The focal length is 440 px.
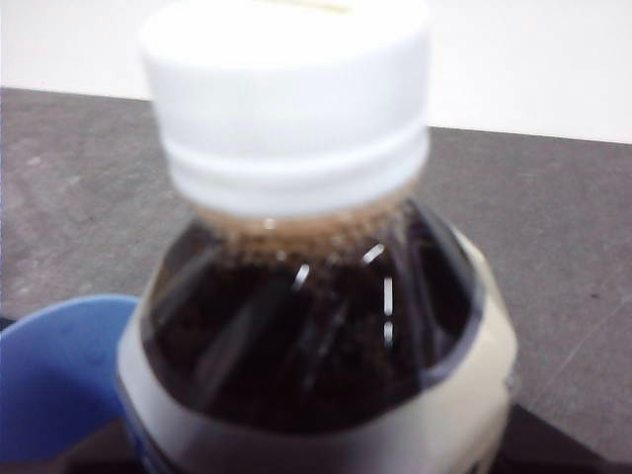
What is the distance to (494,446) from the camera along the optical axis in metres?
0.07

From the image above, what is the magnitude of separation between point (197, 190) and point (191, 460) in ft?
0.95

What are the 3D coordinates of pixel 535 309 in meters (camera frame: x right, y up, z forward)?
(0.161, -0.056, 0.340)

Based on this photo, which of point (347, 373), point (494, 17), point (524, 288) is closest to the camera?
point (347, 373)

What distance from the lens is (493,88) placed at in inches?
21.78

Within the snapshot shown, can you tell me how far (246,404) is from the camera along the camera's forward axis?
160 mm

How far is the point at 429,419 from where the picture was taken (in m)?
0.10

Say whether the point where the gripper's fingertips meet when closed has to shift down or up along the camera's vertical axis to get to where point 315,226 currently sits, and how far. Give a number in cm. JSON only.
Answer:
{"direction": "up", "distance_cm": 3.6}

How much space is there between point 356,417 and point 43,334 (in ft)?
0.49

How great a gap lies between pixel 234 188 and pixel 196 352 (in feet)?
0.48

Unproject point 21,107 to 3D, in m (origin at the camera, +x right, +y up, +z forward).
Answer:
(-0.434, 0.185, 0.640)

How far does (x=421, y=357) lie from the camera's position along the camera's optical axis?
0.330 feet

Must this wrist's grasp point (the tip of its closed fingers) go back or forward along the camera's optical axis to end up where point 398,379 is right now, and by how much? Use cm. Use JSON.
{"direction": "forward", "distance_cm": 8.9}

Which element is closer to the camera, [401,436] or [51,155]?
[401,436]

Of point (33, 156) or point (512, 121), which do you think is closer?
point (33, 156)

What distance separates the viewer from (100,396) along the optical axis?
0.708ft

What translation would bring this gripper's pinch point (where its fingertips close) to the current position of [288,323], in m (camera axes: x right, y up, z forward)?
(-0.016, -0.009, 0.073)

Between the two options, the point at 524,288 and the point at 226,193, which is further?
the point at 524,288

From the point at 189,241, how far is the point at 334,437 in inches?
11.57

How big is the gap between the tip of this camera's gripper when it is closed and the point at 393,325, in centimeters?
9.9

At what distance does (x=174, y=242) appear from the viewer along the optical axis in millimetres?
393

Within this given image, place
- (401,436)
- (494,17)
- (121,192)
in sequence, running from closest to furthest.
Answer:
(401,436) < (121,192) < (494,17)

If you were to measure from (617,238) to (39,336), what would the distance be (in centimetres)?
44.8

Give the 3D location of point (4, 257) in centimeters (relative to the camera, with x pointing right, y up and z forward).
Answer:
(-27.7, -1.9, 38.7)

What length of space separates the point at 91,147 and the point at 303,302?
454 mm

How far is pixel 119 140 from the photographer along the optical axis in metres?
0.56

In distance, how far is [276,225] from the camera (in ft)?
1.04
